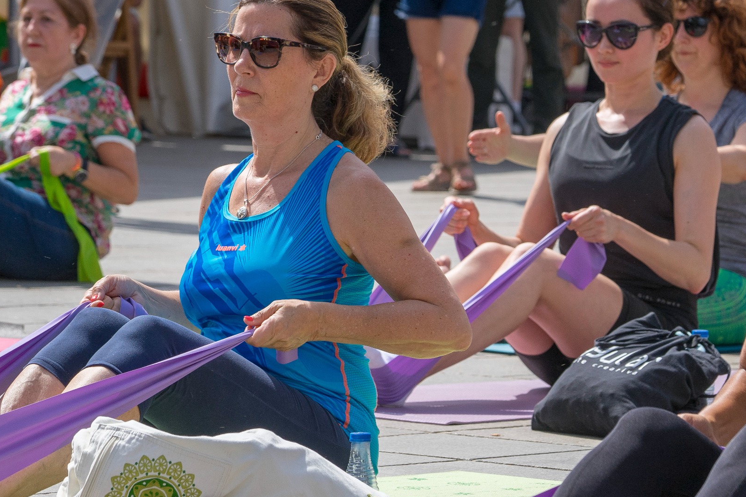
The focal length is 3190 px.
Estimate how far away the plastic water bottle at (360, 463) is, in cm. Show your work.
Edge pixels: (364, 432), (372, 487)
True span ≈ 12.0 cm
Span in the image = √((372 - 364)² + (487 - 432)²) = 56 px
Depth = focal length · true span / span in the image = 3190 · 12.0 / 56 = 683.6 cm
